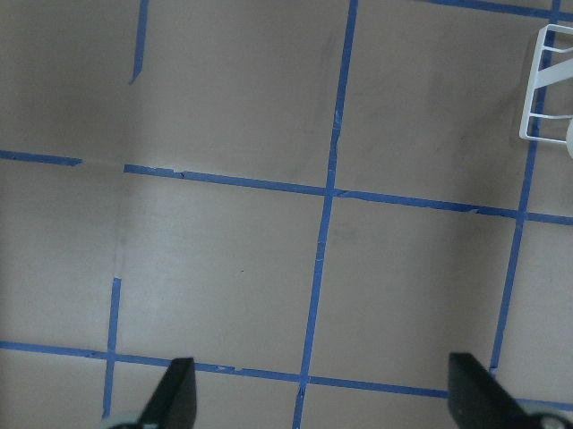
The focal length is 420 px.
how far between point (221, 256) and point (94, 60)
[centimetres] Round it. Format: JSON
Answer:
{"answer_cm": 28}
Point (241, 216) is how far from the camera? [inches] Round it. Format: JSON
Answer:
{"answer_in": 20}
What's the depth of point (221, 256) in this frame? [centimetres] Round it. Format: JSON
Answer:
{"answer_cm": 51}
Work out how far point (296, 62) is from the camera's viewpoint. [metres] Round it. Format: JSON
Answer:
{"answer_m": 0.49}
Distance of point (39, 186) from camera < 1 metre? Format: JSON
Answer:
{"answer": true}
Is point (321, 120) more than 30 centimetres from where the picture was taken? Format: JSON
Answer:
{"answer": true}
